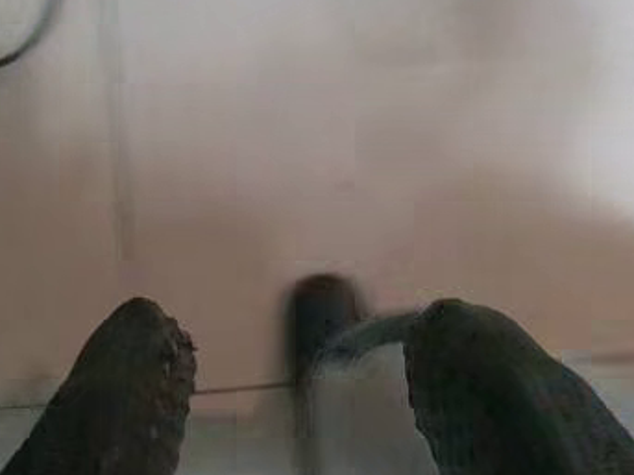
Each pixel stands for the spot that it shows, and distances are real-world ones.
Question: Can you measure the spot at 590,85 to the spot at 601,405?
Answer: 62.5 cm.

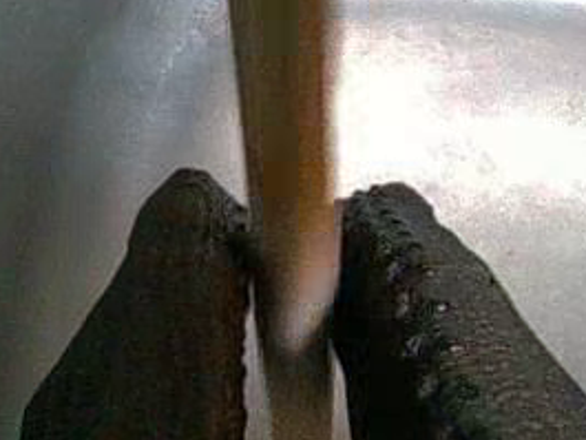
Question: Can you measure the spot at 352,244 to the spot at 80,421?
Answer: 3.4 cm.

